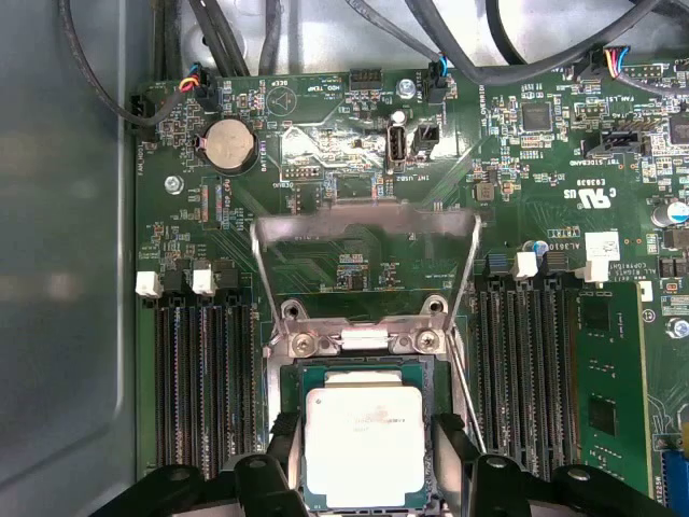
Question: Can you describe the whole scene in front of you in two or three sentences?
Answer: I'm looking down at a green computer motherboard inside a metal case, with a processor sitting in its open socket and memory slots on both sides. Several cables run across the top, and a round coin battery sits near the upper left. The black fingers of my gripper reach in from the bottom edge.

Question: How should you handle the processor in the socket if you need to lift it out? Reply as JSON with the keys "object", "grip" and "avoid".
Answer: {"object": "processor", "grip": "hold it lightly by opposite edges and lift straight up", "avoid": "touching the socket contacts or tilting and dragging the chip"}

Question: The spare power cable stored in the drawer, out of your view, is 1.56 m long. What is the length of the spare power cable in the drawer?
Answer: 1.56 m

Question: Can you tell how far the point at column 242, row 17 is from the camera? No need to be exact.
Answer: 19 cm.

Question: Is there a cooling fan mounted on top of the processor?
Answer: No, its top is bare.

